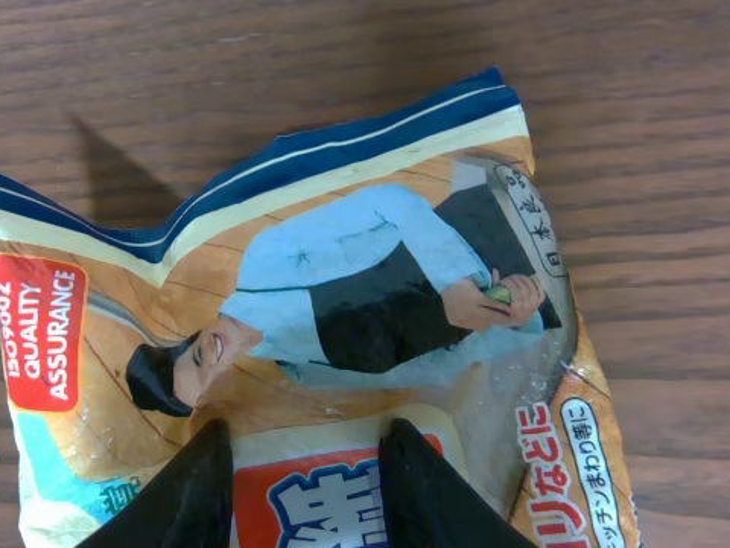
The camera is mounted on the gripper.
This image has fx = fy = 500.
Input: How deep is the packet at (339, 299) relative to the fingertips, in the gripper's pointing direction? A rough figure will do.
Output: 1cm
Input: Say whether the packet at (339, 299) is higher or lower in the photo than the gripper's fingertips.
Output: higher
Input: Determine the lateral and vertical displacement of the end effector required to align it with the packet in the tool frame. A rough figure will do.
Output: right by 1cm; up by 3cm
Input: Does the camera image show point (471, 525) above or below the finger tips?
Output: below
